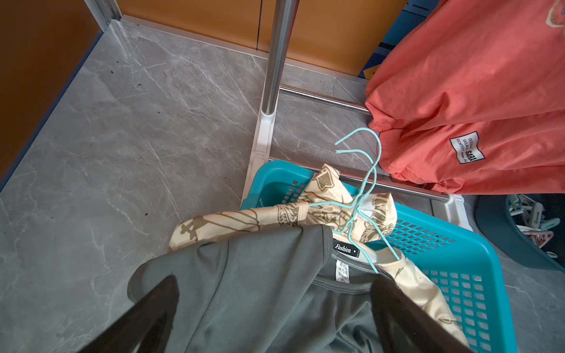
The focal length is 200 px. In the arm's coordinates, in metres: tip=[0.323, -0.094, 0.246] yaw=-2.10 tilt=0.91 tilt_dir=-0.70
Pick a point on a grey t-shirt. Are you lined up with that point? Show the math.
Grey t-shirt: pixel (259, 290)
Going straight down, the gripper lands at: (252, 276)
Gap right in the image ≈ 0.008 m
Gap up in the image ≈ -0.012 m
Image right, in the arm's axes = (cos(yaw), sin(yaw)) = (cos(-2.10), sin(-2.10)) = (-0.505, -0.863)
Image up, in the arm's axes = (-sin(yaw), cos(yaw)) = (0.863, -0.505)
Move = gap right × image right + gap up × image up = 0.008 × (-0.505, -0.863) + (-0.012) × (0.863, -0.505) = (-0.014, -0.001) m
Target = tip + move = (0.323, -0.094) + (-0.014, -0.001) = (0.309, -0.095) m
Length of the move = √((-0.014)² + (-0.001)²) = 0.014 m
Lined up (within 0.02 m)? 0.014 < 0.02, so yes
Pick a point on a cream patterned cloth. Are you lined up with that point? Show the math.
Cream patterned cloth: pixel (330, 189)
Going straight down, the gripper lands at: (252, 276)
Gap right in the image ≈ 0.093 m
Gap up in the image ≈ 0.090 m
Image right, in the arm's axes = (cos(yaw), sin(yaw)) = (cos(-2.10), sin(-2.10)) = (-0.505, -0.863)
Image up, in the arm's axes = (-sin(yaw), cos(yaw)) = (0.863, -0.505)
Move = gap right × image right + gap up × image up = 0.093 × (-0.505, -0.863) + 0.090 × (0.863, -0.505) = (0.031, -0.126) m
Target = tip + move = (0.323, -0.094) + (0.031, -0.126) = (0.354, -0.220) m
Length of the move = √(0.031² + (-0.126)²) = 0.130 m
Lined up (within 0.02 m)? 0.130 ≥ 0.02, so no
